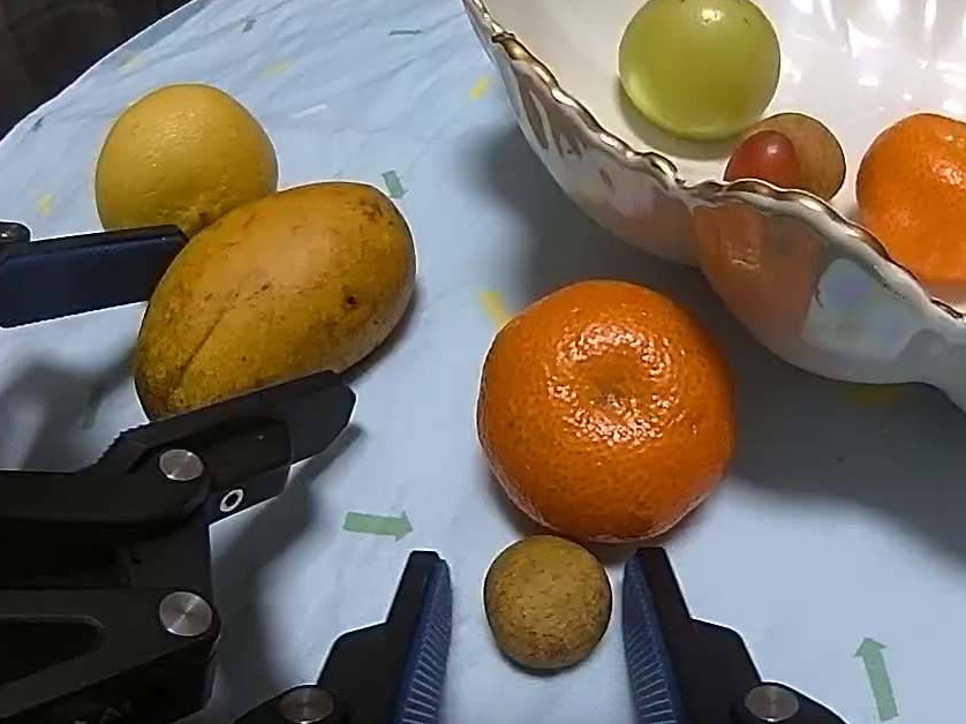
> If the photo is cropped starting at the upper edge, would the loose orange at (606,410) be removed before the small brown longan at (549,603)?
Yes.
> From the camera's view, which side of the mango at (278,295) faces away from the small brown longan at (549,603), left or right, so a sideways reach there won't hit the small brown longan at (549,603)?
Left.
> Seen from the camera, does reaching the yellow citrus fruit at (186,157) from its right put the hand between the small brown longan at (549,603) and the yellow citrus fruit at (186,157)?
Yes.
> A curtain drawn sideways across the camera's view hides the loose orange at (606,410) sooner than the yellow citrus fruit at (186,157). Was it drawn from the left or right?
Right.
